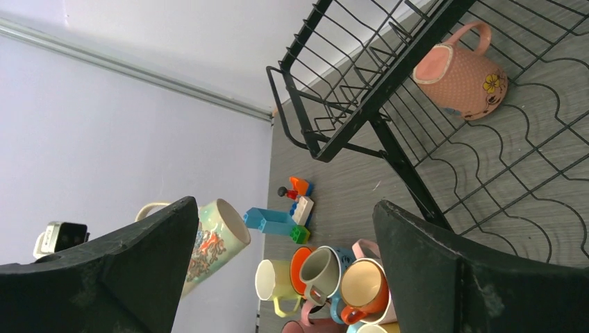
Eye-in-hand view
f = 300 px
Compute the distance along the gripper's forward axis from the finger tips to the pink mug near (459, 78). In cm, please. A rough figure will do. Approx. 23 cm.
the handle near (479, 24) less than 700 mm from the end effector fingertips yes
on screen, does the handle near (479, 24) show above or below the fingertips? Above.
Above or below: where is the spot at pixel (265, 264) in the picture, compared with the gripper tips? Below.
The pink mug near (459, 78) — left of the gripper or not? no
